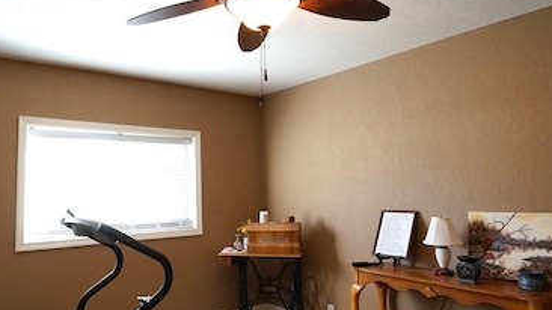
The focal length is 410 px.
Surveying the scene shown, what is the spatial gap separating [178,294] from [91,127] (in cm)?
176

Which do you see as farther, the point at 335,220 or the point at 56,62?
the point at 335,220

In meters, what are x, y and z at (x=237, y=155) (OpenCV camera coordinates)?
(-0.44, 0.01, 4.45)

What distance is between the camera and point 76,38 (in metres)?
2.68

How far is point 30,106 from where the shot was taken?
305 cm

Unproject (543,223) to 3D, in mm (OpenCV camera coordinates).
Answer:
(1602, 417, 2741)

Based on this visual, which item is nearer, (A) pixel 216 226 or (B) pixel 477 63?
(B) pixel 477 63

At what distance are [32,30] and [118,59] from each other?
74 cm

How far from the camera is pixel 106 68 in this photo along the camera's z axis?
337 centimetres

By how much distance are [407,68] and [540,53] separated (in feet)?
2.91

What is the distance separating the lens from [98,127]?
343cm

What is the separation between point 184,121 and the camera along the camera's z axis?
4042 mm

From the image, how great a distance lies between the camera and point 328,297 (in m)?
3.94

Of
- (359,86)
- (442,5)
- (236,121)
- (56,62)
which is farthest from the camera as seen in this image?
(236,121)

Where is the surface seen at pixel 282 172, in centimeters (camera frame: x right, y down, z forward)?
(5, 18, 444)

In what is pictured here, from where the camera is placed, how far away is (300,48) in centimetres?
323

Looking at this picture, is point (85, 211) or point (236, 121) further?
point (236, 121)

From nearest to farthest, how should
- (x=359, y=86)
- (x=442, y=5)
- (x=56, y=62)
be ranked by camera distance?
(x=442, y=5) → (x=56, y=62) → (x=359, y=86)

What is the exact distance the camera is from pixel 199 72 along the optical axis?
12.0 feet

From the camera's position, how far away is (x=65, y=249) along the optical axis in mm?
3141

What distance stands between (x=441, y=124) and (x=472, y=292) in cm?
123

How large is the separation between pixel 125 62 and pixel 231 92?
1405mm

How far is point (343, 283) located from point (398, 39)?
84.3 inches
